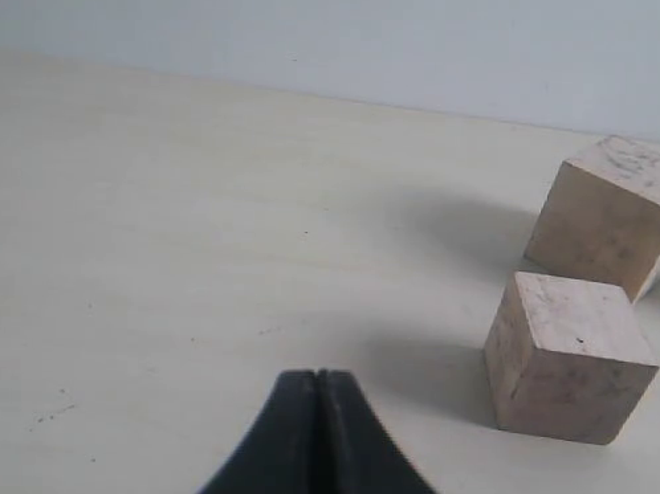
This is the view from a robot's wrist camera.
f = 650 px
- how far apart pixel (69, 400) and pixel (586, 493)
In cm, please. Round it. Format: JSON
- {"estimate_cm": 25}
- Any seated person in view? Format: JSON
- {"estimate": false}
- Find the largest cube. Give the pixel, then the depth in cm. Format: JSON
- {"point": [620, 215], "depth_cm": 41}
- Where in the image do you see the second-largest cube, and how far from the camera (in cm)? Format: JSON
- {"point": [567, 356], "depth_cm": 30}
